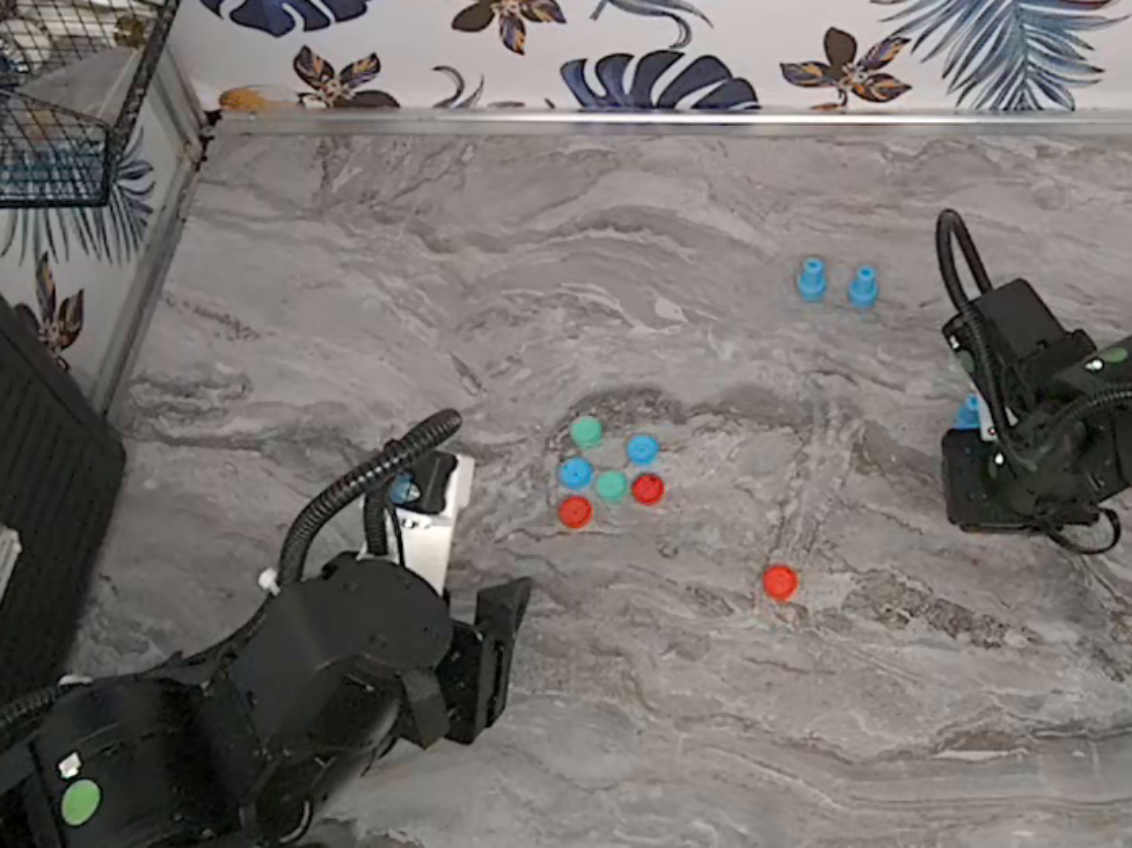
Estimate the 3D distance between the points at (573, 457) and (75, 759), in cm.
55.2
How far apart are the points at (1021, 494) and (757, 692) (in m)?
0.251
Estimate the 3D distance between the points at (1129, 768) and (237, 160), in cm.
96.4
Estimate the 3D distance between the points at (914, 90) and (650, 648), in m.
0.642
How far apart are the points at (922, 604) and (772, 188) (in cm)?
43.9
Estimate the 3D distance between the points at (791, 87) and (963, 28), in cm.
18.4
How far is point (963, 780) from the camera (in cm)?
84.4
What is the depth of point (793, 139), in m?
1.235
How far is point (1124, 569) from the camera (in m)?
0.940
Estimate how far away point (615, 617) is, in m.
0.915
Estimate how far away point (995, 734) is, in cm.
86.5
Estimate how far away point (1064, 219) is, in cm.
117.3
